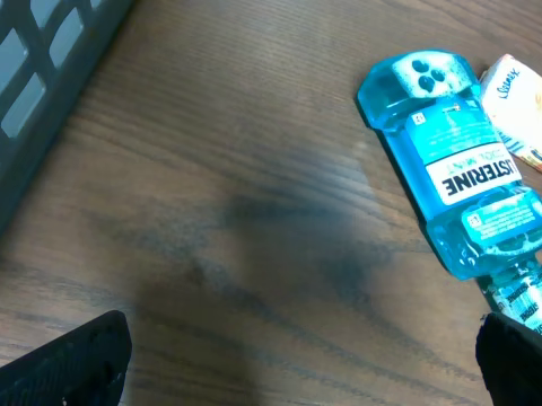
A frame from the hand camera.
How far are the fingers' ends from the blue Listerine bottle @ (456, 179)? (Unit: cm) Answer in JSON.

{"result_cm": 14}

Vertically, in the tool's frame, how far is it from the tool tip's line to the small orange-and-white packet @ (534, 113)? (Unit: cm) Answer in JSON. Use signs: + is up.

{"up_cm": 2}

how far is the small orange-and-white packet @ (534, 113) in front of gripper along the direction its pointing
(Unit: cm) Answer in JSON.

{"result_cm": 17}

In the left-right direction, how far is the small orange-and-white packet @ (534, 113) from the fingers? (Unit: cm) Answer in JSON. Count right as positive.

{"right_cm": 15}

